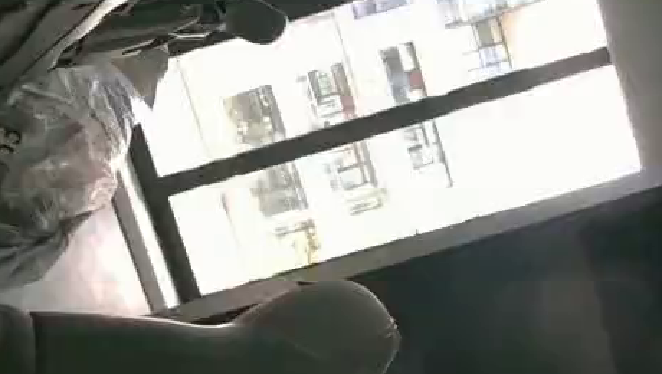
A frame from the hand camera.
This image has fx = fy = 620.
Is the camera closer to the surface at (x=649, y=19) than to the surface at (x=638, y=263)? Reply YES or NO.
NO.
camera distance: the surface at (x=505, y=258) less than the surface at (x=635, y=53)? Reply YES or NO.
YES.
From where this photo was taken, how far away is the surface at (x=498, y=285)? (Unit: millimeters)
Around 329 mm.
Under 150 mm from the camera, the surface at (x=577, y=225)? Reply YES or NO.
NO.
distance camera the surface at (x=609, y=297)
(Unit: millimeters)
Around 327 mm.
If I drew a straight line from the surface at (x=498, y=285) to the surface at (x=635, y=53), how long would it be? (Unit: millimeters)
Around 1874 mm.
